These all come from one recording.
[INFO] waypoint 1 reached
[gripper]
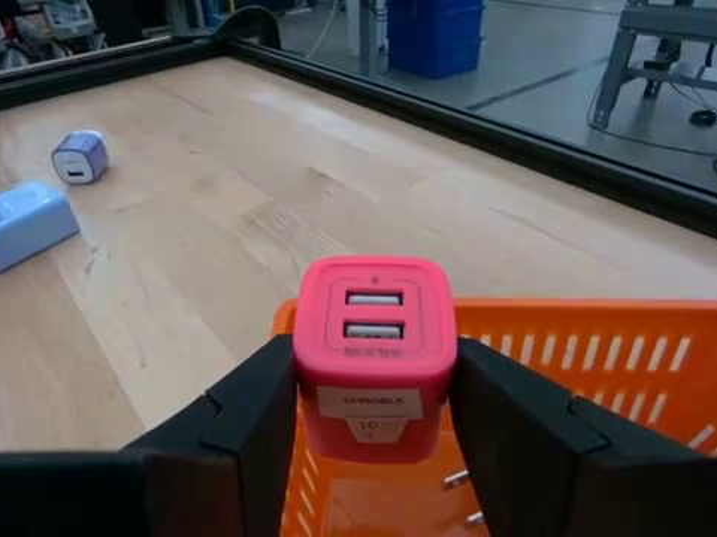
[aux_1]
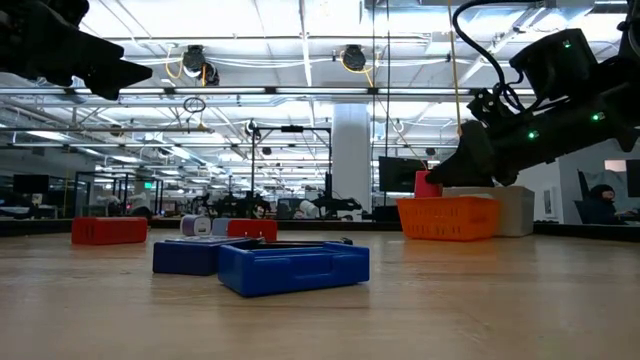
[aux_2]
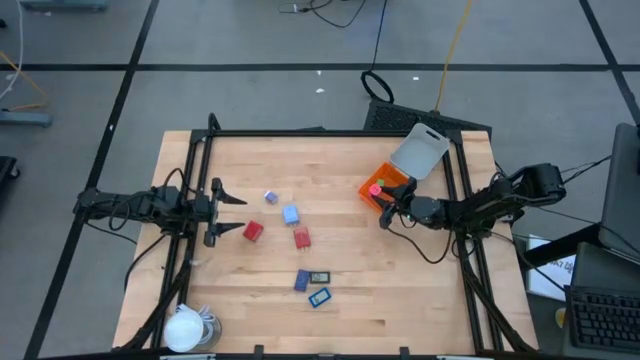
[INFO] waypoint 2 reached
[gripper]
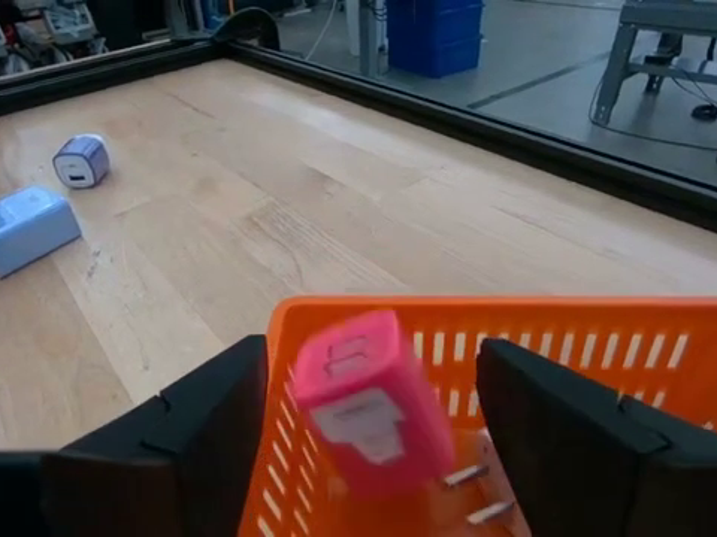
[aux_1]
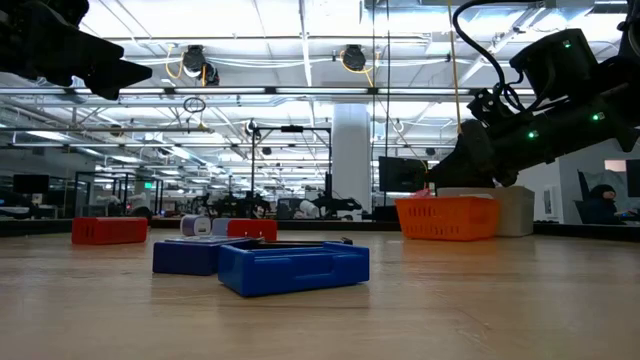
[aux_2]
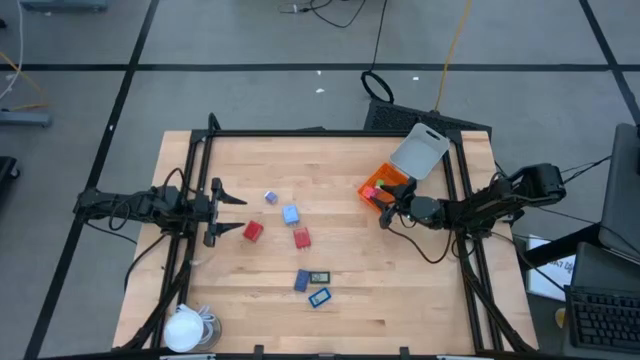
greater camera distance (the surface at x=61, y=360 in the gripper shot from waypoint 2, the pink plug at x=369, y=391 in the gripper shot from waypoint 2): the surface at x=61, y=360 in the gripper shot from waypoint 2
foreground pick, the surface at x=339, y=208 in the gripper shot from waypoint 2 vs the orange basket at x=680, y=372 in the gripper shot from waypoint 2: the orange basket at x=680, y=372 in the gripper shot from waypoint 2
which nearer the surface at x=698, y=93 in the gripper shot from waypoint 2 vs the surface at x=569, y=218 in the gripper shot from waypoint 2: the surface at x=569, y=218 in the gripper shot from waypoint 2
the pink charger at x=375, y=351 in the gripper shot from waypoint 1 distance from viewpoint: 0.097 m
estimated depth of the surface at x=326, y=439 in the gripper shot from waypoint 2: 0.129 m
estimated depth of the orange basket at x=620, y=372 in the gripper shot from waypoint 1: 0.171 m
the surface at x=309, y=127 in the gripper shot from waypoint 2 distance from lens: 0.430 m
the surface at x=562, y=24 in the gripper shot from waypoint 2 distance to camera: 3.964 m
